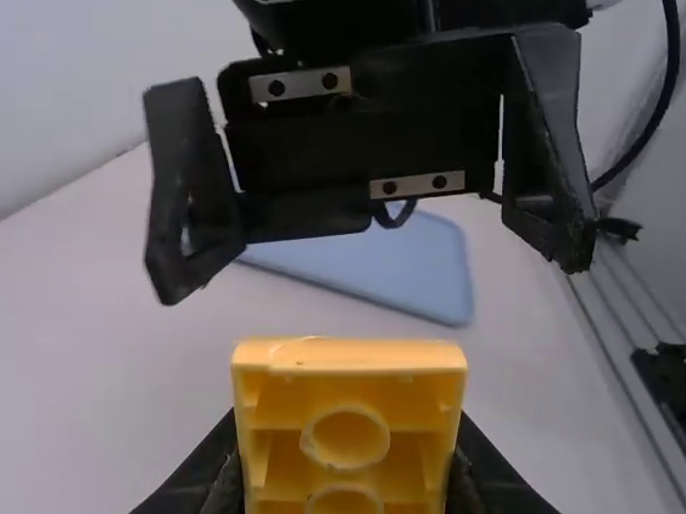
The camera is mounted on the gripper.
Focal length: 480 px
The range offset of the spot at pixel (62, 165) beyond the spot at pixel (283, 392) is 0.528 m.
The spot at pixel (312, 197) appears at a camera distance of 0.181 m.
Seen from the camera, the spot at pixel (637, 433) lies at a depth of 0.457 m.
